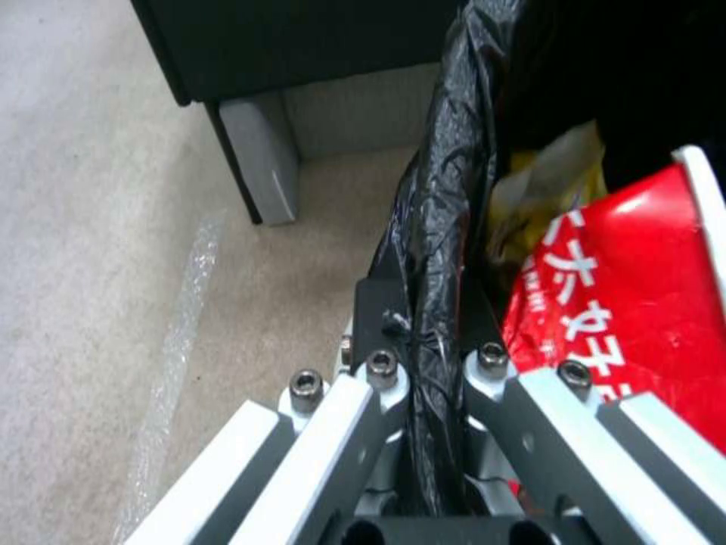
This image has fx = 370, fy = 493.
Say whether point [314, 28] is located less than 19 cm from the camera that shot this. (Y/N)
N

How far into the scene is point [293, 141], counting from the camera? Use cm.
63.9 cm

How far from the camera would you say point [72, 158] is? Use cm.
76.6 cm

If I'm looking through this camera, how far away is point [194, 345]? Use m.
0.510 m

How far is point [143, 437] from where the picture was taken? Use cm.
45.4 cm

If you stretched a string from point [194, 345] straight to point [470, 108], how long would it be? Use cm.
48.1 cm

